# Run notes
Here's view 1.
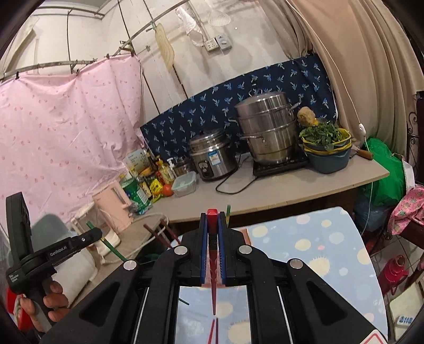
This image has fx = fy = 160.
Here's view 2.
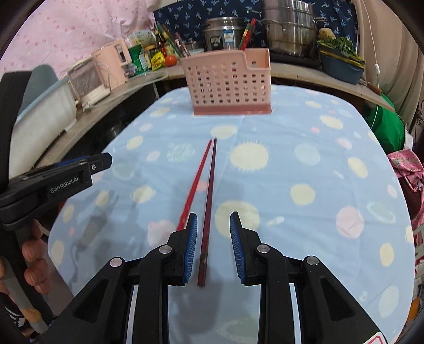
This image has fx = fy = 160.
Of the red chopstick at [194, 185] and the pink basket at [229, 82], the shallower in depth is the red chopstick.
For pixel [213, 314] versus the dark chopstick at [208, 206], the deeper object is the dark chopstick at [208, 206].
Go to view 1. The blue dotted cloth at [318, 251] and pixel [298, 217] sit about 16.0 cm from each other.
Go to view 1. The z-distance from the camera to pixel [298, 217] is 48.6 cm.
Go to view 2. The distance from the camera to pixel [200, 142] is 29.8 cm.
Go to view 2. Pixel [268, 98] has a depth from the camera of 31.0 cm.
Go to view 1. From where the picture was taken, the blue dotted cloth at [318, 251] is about 33.9 cm away.
